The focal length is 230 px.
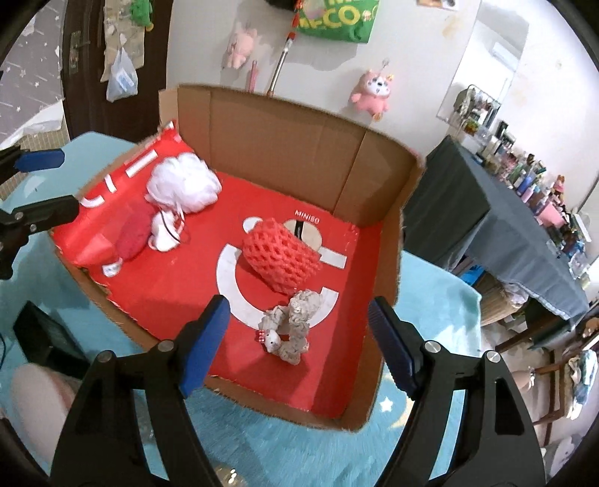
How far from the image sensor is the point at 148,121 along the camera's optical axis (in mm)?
1273

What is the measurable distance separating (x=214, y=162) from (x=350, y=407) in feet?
1.196

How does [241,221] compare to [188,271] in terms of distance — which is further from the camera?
[241,221]

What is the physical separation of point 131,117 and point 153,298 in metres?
1.584

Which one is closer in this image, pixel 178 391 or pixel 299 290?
pixel 178 391

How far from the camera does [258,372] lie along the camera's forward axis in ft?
0.587

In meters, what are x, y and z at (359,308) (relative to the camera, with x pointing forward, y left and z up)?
(0.228, -0.065, -0.073)

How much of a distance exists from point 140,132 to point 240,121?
156.3cm

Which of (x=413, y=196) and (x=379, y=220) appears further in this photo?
(x=413, y=196)

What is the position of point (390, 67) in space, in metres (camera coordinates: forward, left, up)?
(0.811, -0.442, 0.817)

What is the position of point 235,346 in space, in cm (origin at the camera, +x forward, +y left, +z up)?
(19.1, 5.7, -9.9)

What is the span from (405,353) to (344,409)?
0.438 ft

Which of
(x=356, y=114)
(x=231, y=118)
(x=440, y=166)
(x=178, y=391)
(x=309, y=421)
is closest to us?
(x=178, y=391)

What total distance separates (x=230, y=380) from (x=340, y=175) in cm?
26.1

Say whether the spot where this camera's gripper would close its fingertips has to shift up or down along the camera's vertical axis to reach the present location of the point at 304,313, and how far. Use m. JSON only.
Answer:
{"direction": "down", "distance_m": 0.027}

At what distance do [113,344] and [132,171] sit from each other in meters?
0.230

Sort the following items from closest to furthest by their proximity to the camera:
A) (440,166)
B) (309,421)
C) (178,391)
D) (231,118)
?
(178,391) < (309,421) < (231,118) < (440,166)

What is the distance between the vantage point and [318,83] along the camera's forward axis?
3.266ft

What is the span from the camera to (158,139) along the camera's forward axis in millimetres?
279

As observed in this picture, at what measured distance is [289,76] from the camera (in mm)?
1011

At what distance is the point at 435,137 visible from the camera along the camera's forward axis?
95.8 cm

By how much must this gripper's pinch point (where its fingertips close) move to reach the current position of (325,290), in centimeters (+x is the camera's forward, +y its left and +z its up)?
(12.2, -3.0, -2.1)

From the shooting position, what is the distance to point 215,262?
0.796 ft

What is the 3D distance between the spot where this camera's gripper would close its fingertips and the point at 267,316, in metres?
0.092

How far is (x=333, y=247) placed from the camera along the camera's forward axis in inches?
11.62

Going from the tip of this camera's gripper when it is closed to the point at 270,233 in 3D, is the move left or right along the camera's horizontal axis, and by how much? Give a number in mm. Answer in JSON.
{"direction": "left", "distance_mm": 26}

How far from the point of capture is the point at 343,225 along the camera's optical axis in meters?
0.323
